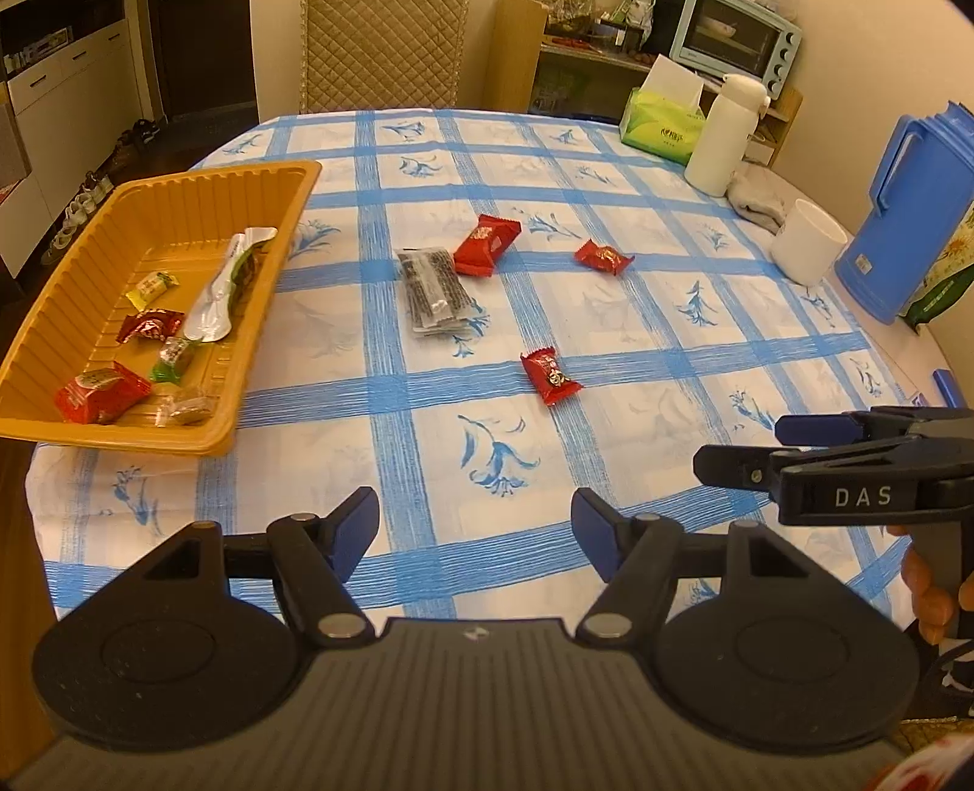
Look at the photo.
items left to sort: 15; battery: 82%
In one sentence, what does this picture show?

A black gripper faces a table covered with a blue and white cloth, with wrapped sweets and packets lying on the cloth and in an orange tray.

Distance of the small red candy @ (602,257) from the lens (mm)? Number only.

383

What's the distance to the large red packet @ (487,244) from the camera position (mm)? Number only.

350

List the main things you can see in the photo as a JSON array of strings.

["orange tray", "red wrapped sweets", "clear packet with dark contents", "blue and white tablecloth", "quilted chair", "green tissue pack", "white flask", "white cup", "blue jug", "toaster oven", "black grippers", "shoes"]

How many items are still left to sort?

There are 15 items left to sort.

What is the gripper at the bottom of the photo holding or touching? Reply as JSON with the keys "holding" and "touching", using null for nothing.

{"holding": null, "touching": null}

